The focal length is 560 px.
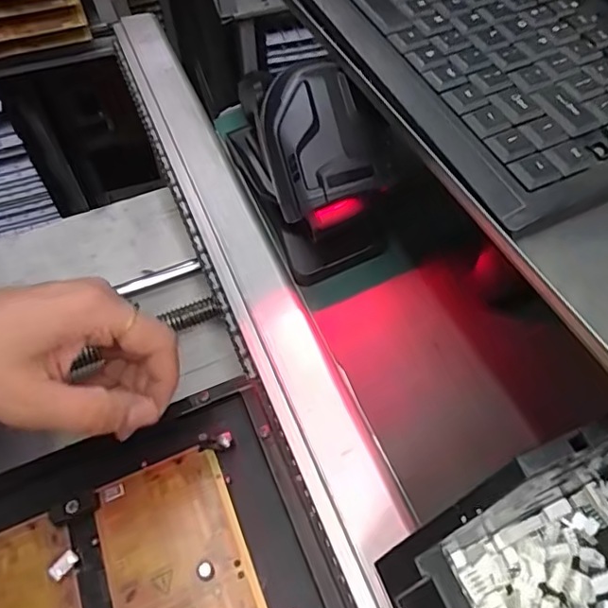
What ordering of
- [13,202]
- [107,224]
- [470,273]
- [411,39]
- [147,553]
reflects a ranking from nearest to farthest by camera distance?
[411,39]
[147,553]
[470,273]
[107,224]
[13,202]

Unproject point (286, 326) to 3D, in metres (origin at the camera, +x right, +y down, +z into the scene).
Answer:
(-0.011, 0.014, 0.388)

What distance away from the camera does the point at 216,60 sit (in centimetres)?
110.0

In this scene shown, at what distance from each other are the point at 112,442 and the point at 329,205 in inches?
7.79

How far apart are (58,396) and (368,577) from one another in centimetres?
18.3

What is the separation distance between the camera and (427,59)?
278 millimetres

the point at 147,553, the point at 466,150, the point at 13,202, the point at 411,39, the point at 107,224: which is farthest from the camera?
the point at 13,202

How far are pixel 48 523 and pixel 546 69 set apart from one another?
360 mm

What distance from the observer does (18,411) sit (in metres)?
0.255

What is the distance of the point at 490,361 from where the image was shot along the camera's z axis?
38.3 cm

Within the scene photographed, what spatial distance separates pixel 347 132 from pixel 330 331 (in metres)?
0.145

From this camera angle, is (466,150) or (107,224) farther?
(107,224)

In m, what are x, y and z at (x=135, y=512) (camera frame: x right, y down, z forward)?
(-0.094, 0.115, 0.334)

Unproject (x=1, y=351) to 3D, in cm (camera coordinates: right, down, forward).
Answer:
(-13.3, 2.0, 25.6)

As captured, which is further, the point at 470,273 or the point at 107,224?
the point at 107,224

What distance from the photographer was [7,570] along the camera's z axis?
1.053 ft

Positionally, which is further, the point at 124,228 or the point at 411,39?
the point at 124,228

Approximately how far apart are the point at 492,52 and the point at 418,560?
0.817 feet

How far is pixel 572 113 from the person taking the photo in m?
0.257

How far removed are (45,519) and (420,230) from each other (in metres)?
0.296

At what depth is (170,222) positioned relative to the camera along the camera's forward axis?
0.582 metres

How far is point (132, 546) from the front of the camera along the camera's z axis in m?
0.325

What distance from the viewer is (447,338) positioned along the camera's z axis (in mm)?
391
